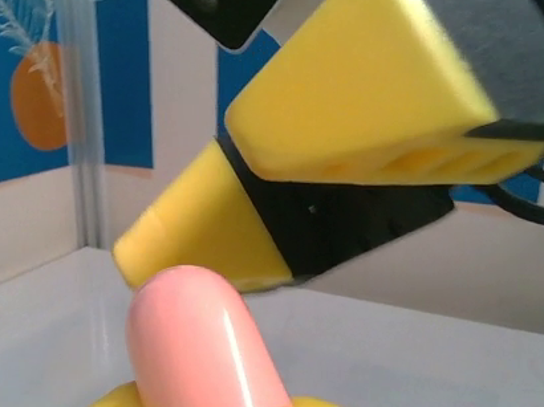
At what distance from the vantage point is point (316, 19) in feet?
0.28

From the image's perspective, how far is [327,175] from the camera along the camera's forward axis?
9.2 centimetres

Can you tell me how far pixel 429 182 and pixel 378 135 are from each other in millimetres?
29

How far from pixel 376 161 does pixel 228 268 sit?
89 millimetres

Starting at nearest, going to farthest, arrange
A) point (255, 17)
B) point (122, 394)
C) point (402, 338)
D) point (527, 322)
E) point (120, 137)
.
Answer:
point (122, 394), point (255, 17), point (402, 338), point (527, 322), point (120, 137)

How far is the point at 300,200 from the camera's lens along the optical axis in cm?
18.6

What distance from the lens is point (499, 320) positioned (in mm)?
667

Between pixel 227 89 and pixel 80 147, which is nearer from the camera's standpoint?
pixel 227 89

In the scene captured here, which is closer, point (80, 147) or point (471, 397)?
point (471, 397)

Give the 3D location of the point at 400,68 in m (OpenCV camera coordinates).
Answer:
(0.019, -0.021, 0.084)

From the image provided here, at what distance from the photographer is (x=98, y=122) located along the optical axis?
82.9 centimetres

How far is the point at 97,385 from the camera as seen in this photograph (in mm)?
460

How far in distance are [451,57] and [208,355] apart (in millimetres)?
58

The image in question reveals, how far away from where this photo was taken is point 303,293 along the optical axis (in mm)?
675

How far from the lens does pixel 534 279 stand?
64.4 cm

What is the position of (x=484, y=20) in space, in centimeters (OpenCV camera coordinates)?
(3.5, -3.1, 9.2)

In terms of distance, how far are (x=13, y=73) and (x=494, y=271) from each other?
68.5 centimetres

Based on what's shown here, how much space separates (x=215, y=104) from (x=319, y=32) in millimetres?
682

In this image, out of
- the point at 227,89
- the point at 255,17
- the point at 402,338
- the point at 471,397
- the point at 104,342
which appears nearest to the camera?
the point at 255,17

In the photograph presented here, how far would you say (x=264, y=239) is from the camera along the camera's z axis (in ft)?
0.58

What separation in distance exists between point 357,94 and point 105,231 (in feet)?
2.75

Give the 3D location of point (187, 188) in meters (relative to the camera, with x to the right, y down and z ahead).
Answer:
(-0.028, -0.005, 0.169)

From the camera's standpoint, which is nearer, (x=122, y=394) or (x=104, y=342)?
(x=122, y=394)
